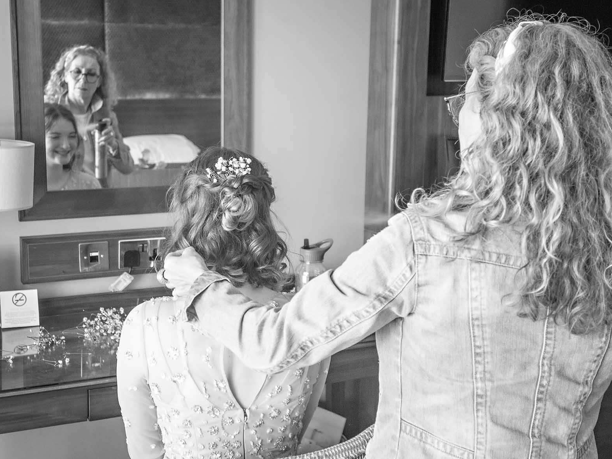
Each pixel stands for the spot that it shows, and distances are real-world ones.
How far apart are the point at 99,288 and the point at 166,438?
938 mm

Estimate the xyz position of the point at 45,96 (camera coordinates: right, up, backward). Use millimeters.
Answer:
(-734, 374, -2120)

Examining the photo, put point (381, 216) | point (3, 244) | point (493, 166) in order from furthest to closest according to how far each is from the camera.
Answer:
1. point (381, 216)
2. point (3, 244)
3. point (493, 166)

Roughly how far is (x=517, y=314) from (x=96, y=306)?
5.20ft

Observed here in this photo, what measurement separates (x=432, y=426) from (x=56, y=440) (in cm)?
174

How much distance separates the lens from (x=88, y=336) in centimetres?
205

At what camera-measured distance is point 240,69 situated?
2.37m

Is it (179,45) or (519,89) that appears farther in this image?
(179,45)

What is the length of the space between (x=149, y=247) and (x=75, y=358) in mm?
544

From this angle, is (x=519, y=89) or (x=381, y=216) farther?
(x=381, y=216)

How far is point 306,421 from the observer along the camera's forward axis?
64.1 inches

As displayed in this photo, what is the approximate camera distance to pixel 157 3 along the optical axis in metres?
2.22

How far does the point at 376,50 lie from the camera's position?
2.51 m

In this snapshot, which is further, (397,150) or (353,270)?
(397,150)

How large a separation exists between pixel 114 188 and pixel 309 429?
106 cm

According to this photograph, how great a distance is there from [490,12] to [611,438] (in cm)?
146

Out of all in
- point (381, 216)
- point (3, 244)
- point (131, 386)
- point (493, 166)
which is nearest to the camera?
point (493, 166)

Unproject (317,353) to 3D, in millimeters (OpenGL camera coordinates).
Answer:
(16, -177, -1074)

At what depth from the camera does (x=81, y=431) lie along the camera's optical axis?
2492 mm

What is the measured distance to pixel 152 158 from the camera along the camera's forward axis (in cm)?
230

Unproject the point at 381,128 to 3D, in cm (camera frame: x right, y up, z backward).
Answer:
(25, 34, -253)

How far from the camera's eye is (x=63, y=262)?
2.24 m

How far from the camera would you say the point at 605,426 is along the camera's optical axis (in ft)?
8.26
